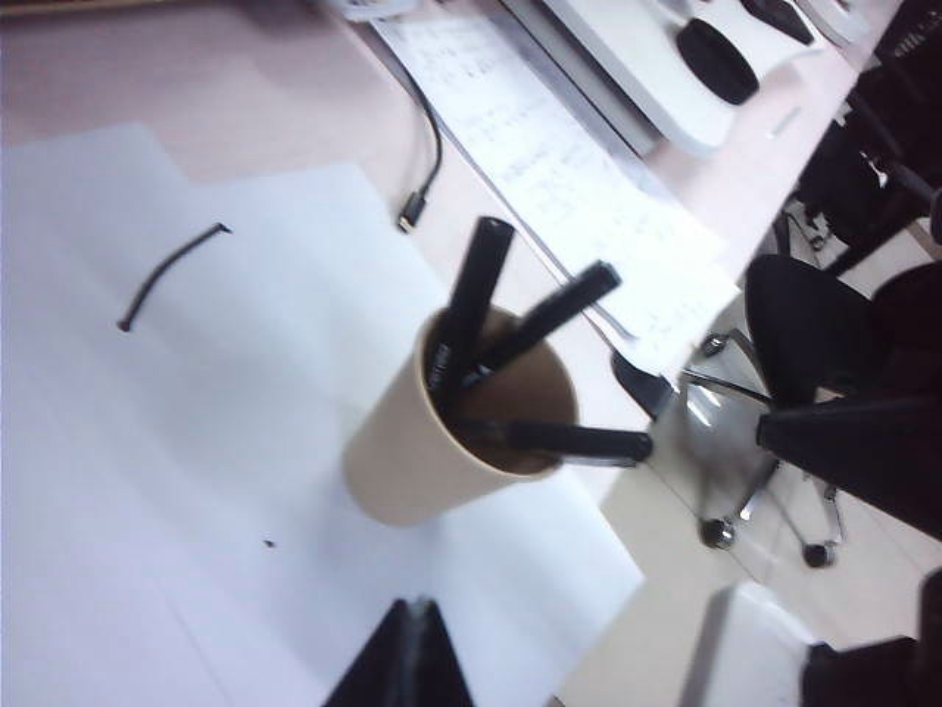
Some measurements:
Moving straight along its axis, the tool tip reaches the level of the marker @ <474, 287> after 6.2 in.
Relative to the jaws, the side-to-side position of the marker @ <474, 287> is 0.2 in to the right.
Along the tool axis, the cup @ <442, 442> sits beyond the tool tip by 4.9 in.
